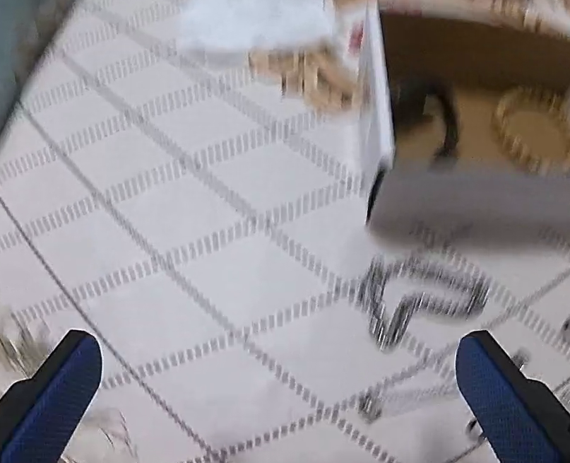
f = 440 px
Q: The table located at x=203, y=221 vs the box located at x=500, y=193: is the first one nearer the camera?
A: Nope.
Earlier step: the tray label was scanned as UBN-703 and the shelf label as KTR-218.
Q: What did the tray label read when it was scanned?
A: UBN-703
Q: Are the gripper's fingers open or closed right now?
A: The gripper is open, with its two fingers wide apart.
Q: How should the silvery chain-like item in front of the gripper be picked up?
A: Gently, without pulling or tangling it
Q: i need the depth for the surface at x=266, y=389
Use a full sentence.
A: The surface at x=266, y=389 appears at a camera distance of 221 mm.
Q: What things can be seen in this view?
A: There is an open box holding a dark curved item and a beaded ring, silvery chain-like items, a beige item, and a patterned white surface.
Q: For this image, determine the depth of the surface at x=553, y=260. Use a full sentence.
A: In this image, the depth of the surface at x=553, y=260 is roughly 244 mm.
